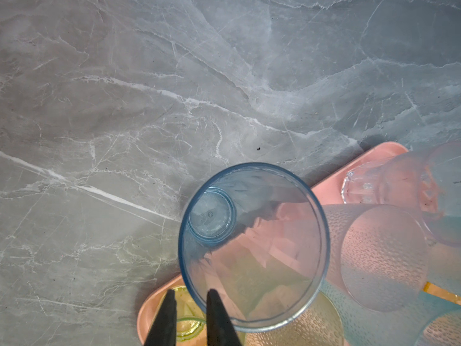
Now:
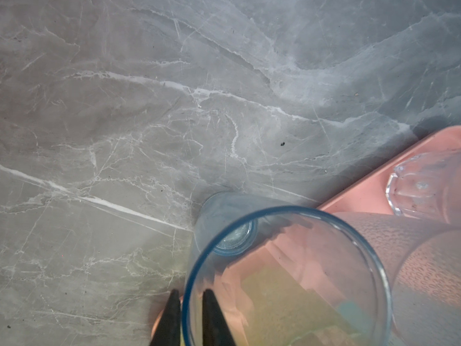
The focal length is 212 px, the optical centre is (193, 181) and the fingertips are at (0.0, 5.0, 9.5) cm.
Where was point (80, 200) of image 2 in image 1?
[77, 189]
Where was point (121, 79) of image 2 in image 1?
[123, 85]
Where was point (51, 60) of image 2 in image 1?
[61, 63]
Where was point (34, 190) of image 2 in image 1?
[32, 177]
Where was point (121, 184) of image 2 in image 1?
[117, 176]
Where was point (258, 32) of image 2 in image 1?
[239, 59]
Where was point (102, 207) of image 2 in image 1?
[97, 196]
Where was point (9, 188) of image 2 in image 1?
[8, 174]
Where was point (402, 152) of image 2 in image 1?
[352, 161]
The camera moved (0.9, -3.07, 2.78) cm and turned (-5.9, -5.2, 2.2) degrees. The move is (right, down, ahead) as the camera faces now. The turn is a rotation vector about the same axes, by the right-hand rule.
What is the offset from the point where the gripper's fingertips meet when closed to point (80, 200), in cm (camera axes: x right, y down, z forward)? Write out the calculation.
In image 1: (77, 189)
Lens distortion: small
With the camera's turn undone = (77, 189) rotated by (5.9, 5.2, -2.2) degrees = (101, 171)
Shift in y = 171 - 200 = -29 px
Pixels from centre = 171 - 181 = -10 px
Depth = (focal length * move down - pixels from centre * move ahead) / shift = (212 * (-3.07) - (-10) * 2.78) / (-29) = (-650.84 - (-27.8)) / (-29) = -623.04 / (-29) = 21.5 cm
Right of the camera = (x - centre x) * depth / focal length = (80 - 193) * 21.5 / 212 = -11.5 cm
Down from the camera = (y - centre y) * depth / focal length = (200 - 181) * 21.5 / 212 = 1.9 cm
From the fingertips = (right, down, depth) - fingertips = (-11.5, 1.9, 21.5) - (0.0, 5.0, 9.5) = (-11.5, -3.1, 12.0) cm
Would closing now pinch that exact spot? no
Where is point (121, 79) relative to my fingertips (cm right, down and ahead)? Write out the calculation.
In image 1: (123, 85)
Lens distortion: small
With the camera's turn undone = (123, 85) rotated by (5.9, 5.2, -2.2) degrees = (137, 63)
Shift in x = 137 - 121 = 16 px
Pixels from centre = 137 - 193 = -56 px
Depth = (focal length * move right - pixels from centre * move ahead) / shift = (212 * 0.9 - (-56) * 2.78) / 16 = (190.8 - (-155.68)) / 16 = 346.48 / 16 = 21.7 cm
Right of the camera ~ -7.4 cm
Down from the camera ~ -9.7 cm
From the fingertips = (right, down, depth) - fingertips = (-7.4, -9.7, 21.7) - (0.0, 5.0, 9.5) = (-7.4, -14.7, 12.2) cm
Would closing now pinch that exact spot? no
